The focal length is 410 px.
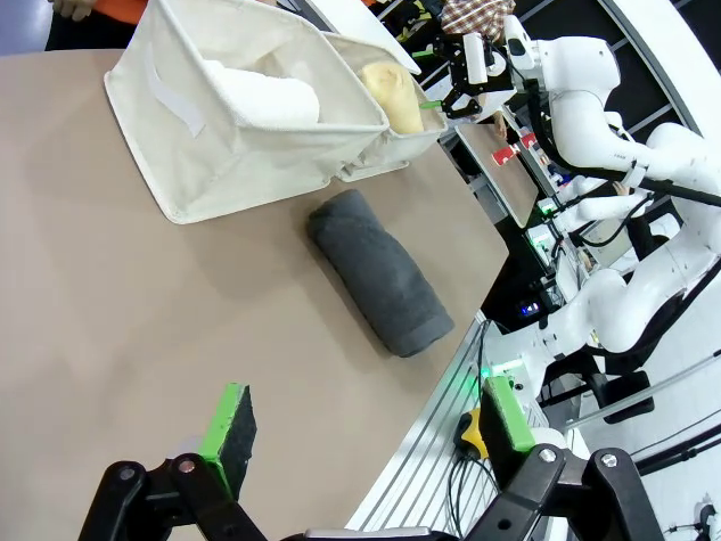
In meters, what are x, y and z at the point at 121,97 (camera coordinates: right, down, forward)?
(-0.254, -0.185, 0.361)

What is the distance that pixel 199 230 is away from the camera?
15.29 inches

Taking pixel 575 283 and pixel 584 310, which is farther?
pixel 575 283

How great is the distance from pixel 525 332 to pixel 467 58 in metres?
0.686

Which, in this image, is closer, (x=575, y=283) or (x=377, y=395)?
(x=377, y=395)

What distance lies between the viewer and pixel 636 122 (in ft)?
10.671

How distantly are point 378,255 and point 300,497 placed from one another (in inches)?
10.67

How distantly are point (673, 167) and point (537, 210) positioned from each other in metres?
1.887

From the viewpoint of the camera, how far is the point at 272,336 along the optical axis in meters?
0.394

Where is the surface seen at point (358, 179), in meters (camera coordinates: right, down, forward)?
(-0.004, -0.150, 0.669)

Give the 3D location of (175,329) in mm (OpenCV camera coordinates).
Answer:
(-155, 49, 322)

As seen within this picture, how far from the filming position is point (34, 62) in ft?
1.006

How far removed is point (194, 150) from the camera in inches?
13.46

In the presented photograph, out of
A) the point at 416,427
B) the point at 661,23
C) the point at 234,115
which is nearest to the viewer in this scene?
the point at 234,115

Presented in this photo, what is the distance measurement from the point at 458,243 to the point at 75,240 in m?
0.717

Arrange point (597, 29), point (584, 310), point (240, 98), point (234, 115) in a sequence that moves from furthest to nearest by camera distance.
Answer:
1. point (597, 29)
2. point (584, 310)
3. point (240, 98)
4. point (234, 115)

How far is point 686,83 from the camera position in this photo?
8.915ft

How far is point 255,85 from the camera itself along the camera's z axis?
439 millimetres

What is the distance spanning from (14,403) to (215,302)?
0.670 ft

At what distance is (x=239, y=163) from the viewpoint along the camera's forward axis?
0.353 metres

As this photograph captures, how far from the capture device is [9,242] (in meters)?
0.237

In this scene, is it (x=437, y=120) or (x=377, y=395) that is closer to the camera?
(x=377, y=395)

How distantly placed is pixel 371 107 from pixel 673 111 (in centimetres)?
409.7
